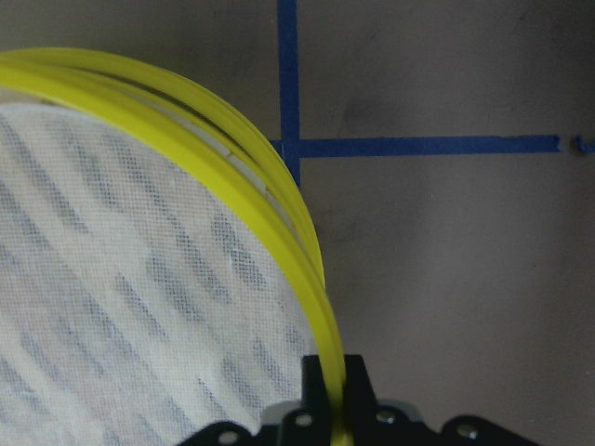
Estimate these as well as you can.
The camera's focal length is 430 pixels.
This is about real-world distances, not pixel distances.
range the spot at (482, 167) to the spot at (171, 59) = 7.1in
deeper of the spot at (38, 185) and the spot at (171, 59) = the spot at (171, 59)
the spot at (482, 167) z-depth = 9.7in
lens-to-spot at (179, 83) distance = 5.5in
